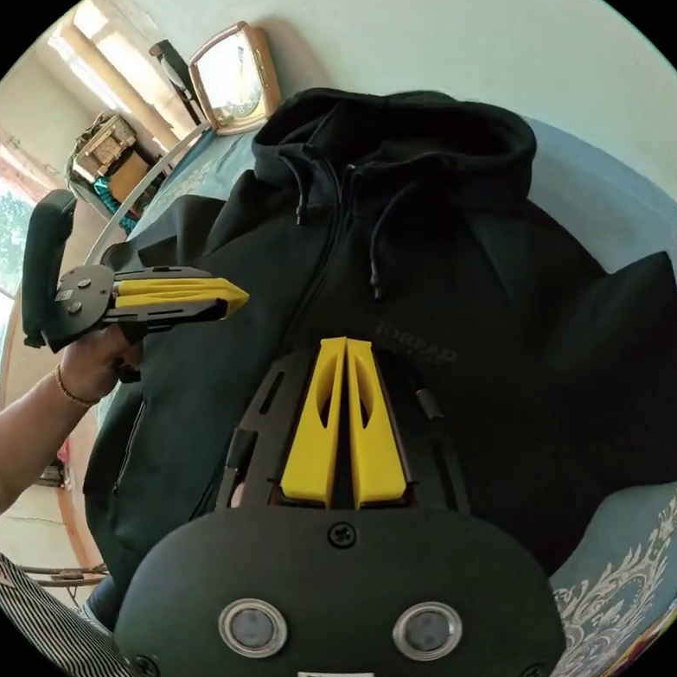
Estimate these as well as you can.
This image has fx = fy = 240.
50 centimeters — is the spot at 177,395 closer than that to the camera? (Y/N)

Y

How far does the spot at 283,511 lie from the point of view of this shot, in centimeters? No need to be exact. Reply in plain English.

The range from the camera to the spot at 283,511 is 5 centimeters.

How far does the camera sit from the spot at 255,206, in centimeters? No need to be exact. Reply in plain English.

Seen from the camera, the spot at 255,206 lies at a depth of 32 centimeters.

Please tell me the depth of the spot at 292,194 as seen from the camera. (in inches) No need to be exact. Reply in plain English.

The depth of the spot at 292,194 is 12 inches.

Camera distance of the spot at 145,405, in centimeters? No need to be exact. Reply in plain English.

The spot at 145,405 lies at roughly 26 centimeters from the camera.

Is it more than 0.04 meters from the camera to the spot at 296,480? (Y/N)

Y

